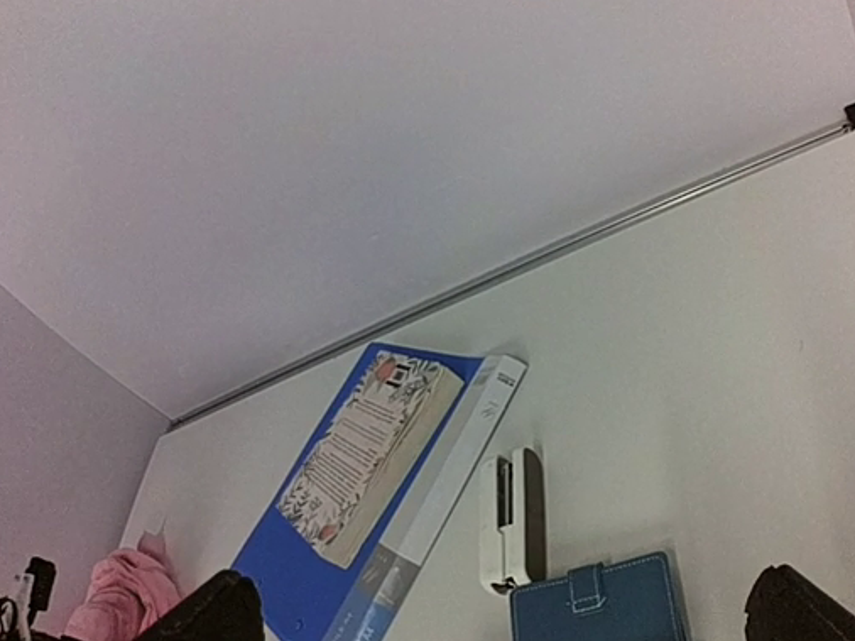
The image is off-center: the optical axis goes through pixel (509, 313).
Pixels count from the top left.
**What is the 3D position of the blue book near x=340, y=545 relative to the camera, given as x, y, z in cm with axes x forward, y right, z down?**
(45.1, -14.3, 19.5)

